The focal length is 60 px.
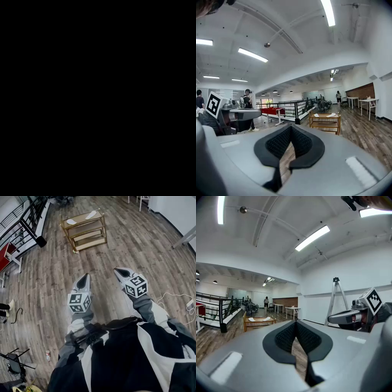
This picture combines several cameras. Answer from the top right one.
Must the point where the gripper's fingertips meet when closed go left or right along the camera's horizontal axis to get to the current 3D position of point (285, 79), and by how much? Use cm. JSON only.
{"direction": "left", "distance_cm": 46.1}

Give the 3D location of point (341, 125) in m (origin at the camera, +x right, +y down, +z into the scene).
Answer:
(1.715, 1.014, 1.683)

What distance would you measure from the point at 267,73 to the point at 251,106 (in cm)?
299.9

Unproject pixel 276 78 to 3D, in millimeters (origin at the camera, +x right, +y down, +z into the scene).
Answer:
(-1111, -1260, 3460)

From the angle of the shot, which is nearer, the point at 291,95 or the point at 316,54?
the point at 316,54

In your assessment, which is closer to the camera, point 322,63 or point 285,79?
point 322,63

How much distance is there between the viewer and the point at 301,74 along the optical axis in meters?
2.520

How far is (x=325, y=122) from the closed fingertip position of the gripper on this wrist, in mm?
1616

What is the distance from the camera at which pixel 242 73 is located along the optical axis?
3.590m

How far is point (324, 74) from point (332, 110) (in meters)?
3.739

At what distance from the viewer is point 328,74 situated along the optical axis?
5.139 m

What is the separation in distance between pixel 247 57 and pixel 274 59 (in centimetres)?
160.3

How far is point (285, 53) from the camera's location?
2.595 meters

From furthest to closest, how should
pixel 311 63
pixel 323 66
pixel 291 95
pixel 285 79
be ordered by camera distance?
pixel 291 95 > pixel 285 79 > pixel 311 63 > pixel 323 66

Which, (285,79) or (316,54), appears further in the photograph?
(285,79)

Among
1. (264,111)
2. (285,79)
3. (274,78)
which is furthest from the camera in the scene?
(274,78)

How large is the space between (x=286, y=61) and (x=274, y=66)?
3.361ft

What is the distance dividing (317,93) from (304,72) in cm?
436.5

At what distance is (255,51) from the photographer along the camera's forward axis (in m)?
2.022

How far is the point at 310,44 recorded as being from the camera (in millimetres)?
1957

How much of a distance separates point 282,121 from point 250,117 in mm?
2875

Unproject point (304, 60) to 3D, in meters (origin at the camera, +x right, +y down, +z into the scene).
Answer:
(0.513, -1.788, 2.413)

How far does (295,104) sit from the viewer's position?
2850 mm

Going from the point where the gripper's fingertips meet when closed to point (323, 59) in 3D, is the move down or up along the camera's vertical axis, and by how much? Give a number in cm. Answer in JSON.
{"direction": "up", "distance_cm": 163.6}

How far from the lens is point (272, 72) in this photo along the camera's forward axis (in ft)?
12.102

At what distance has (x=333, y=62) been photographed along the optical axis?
5.783ft

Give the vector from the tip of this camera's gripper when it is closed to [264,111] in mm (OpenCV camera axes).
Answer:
(-1415, 647, 2487)
